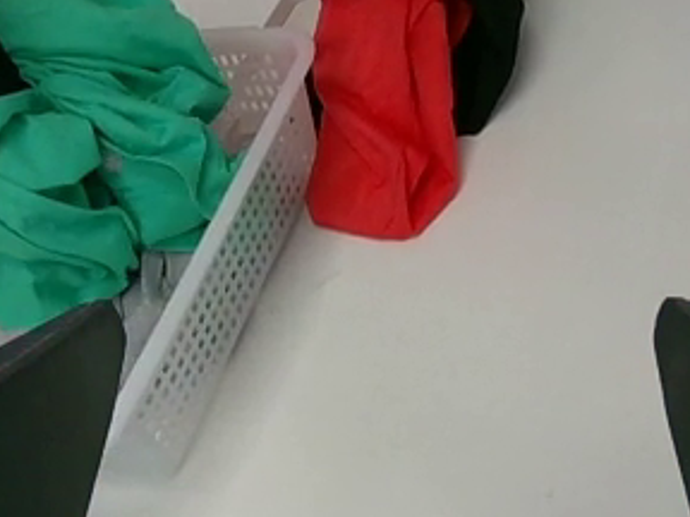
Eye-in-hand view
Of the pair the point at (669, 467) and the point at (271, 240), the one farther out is the point at (271, 240).
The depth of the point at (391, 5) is twenty-six inches.
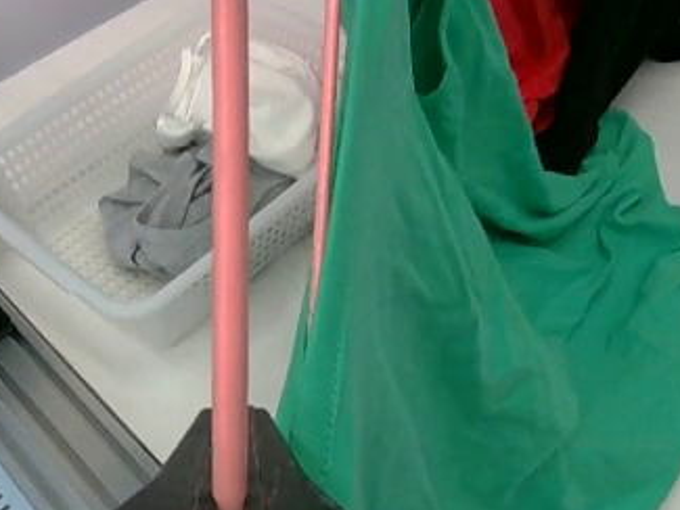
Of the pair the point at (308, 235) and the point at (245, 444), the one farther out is the point at (308, 235).
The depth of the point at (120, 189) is thirty inches.
